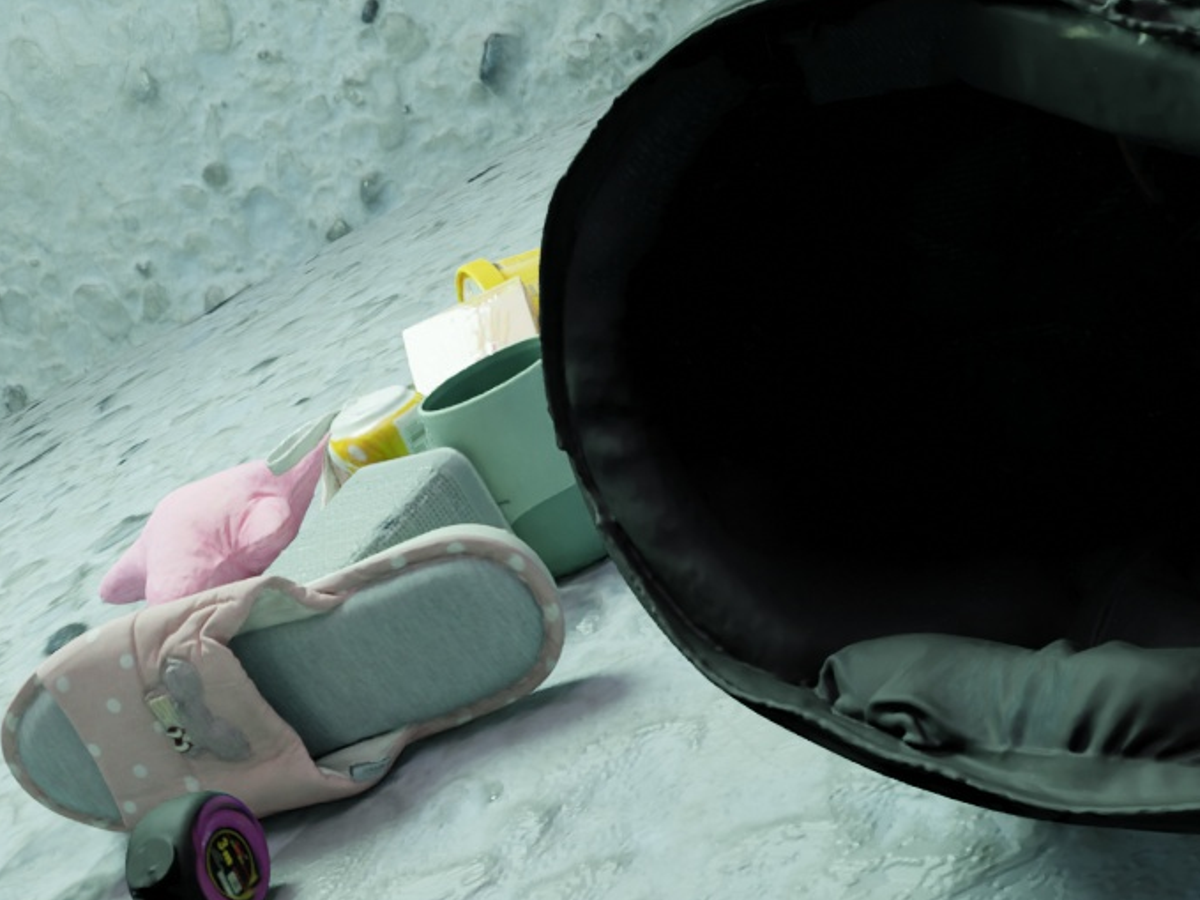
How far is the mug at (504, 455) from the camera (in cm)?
84.3
